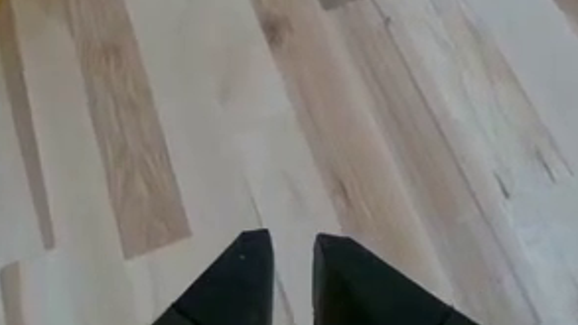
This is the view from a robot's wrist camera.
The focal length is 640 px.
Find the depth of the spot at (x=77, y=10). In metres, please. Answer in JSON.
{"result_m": 0.473}
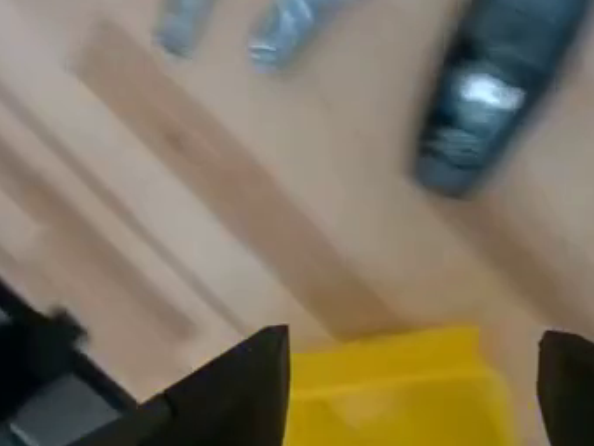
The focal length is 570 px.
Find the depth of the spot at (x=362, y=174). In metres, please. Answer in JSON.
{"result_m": 0.262}
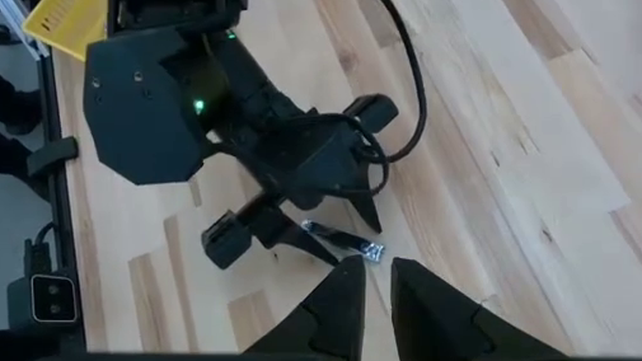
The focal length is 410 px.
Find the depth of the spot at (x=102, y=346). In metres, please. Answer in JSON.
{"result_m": 0.380}
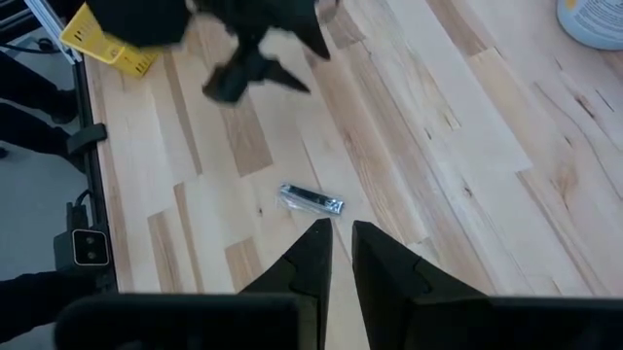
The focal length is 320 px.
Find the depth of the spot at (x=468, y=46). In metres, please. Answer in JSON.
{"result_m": 0.384}
